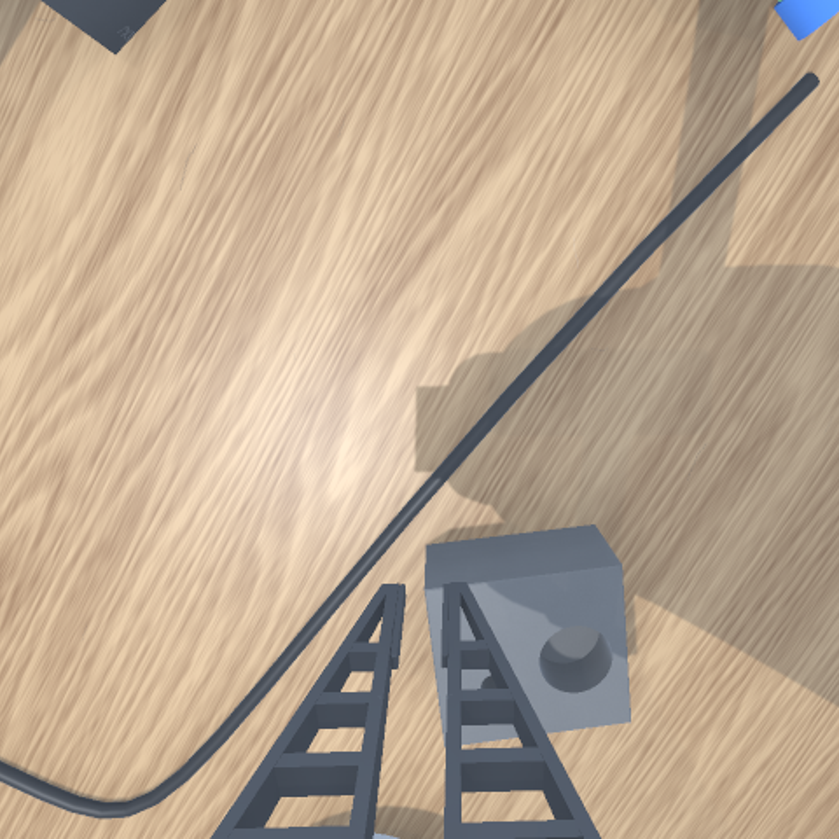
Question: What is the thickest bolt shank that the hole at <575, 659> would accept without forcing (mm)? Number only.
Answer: 27

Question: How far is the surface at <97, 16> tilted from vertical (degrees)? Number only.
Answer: 0

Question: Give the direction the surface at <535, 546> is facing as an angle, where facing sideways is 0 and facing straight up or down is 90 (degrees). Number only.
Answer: 0

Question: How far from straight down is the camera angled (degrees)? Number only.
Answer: 12

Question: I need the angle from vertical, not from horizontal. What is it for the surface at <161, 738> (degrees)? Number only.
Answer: 90

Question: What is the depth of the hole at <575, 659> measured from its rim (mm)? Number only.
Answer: 19

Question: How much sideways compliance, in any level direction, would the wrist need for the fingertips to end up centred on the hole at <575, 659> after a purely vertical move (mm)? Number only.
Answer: 78

